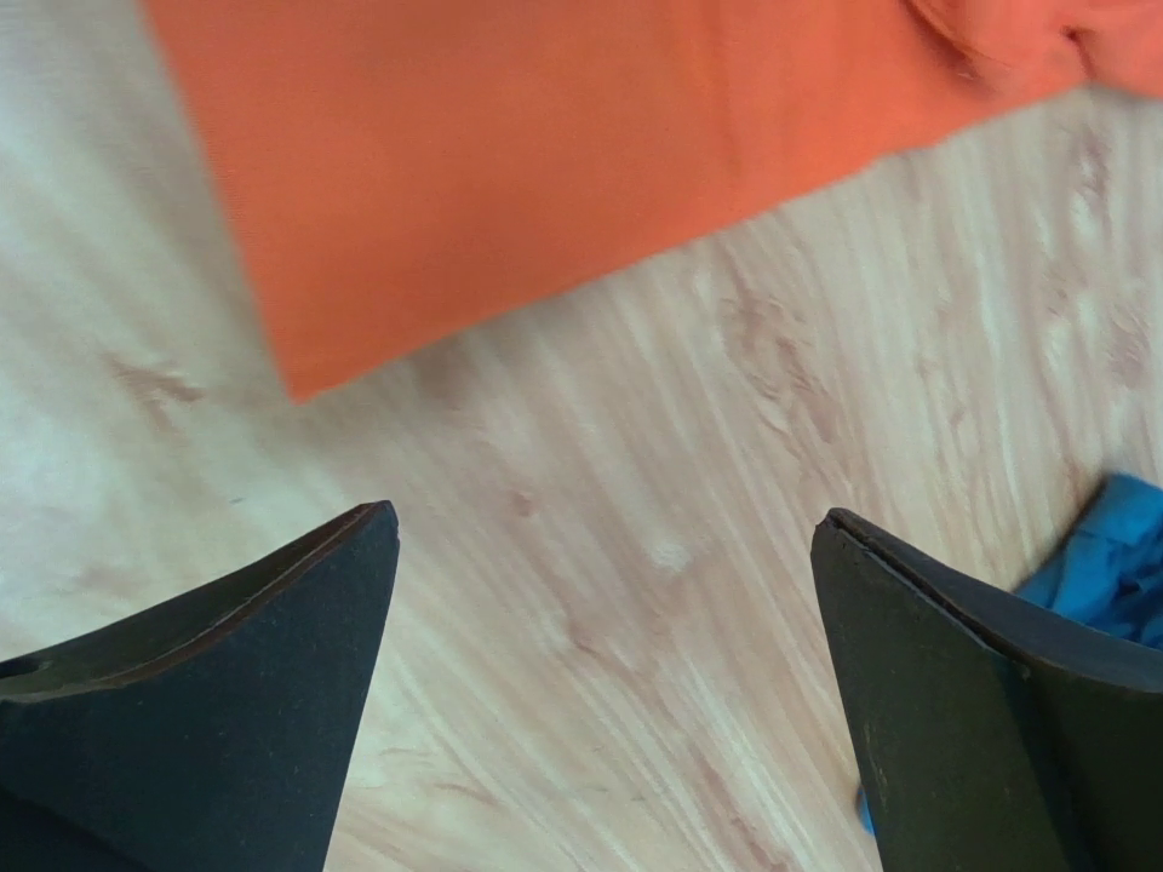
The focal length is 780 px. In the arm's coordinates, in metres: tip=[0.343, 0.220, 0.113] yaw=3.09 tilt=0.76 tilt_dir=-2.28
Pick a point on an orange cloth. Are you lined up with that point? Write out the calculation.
Orange cloth: at (473, 147)
Where the gripper would land if lowered vertically: (437, 405)
Error right in the image ≈ 0.010 m
Error up in the image ≈ 0.073 m
Image right, in the arm's axes = (cos(yaw), sin(yaw)) = (cos(3.09), sin(3.09)) = (-0.999, 0.052)
Image up, in the arm's axes = (-sin(yaw), cos(yaw)) = (-0.052, -0.999)
Move = error right × image right + error up × image up = 0.010 × (-0.999, 0.052) + 0.073 × (-0.052, -0.999) = (-0.014, -0.072) m
Target = tip + move = (0.343, 0.220) + (-0.014, -0.072) = (0.329, 0.148) m
Length of the move = √((-0.014)² + (-0.072)²) = 0.073 m
Lined up (within 0.02 m)? 0.073 ≥ 0.02, so no
